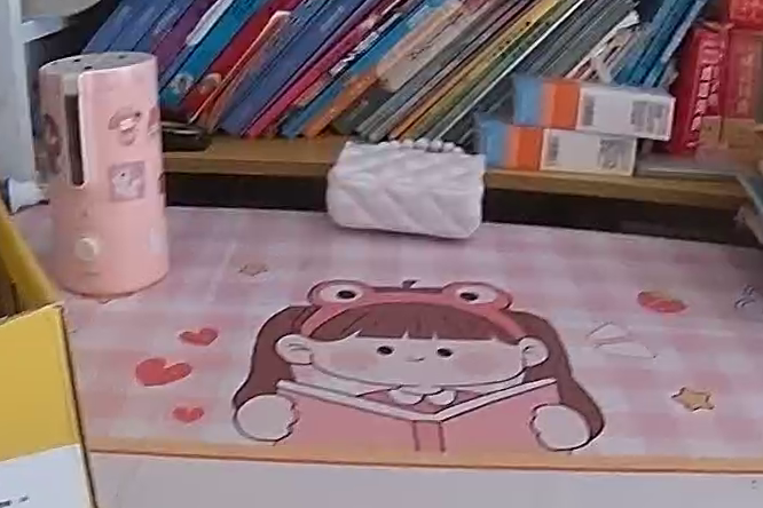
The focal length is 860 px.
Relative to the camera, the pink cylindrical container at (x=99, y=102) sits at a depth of 51.2 centimeters.
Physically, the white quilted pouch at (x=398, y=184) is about 12.1 centimeters in length.
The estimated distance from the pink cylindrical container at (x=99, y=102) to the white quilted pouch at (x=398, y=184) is 24.4 centimeters.
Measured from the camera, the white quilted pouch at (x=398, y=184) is 65.3 centimeters away.
